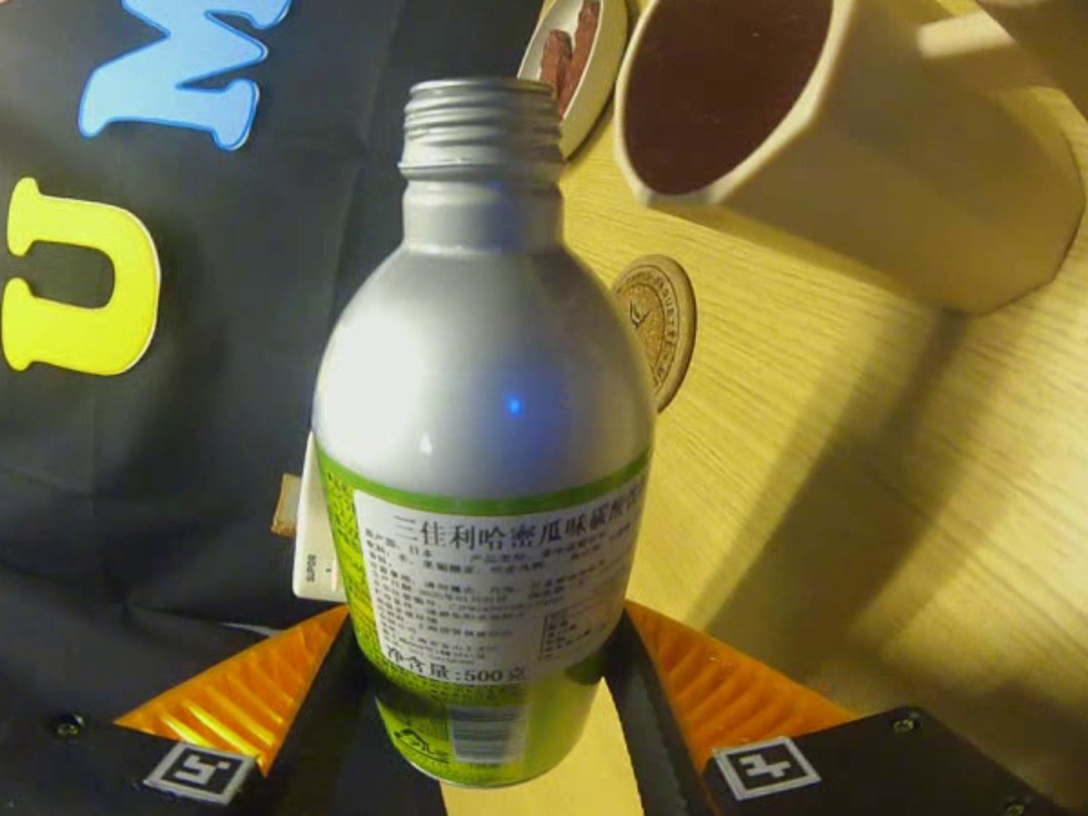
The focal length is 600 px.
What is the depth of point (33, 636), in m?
0.691
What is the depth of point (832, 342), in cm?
21.2
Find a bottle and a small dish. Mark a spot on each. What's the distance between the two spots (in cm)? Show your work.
Bottle: pixel (484, 417), depth ≈ 8.5 cm
Small dish: pixel (589, 95), depth ≈ 39.8 cm
Difference across the image ≈ 26.2 cm
Depth difference = 39.8 - 8.5 = 31.3 cm
Distance = √(difference across the image² + depth difference²) = √(26.2² + 31.3²) = 40.8 cm
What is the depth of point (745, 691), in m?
0.094
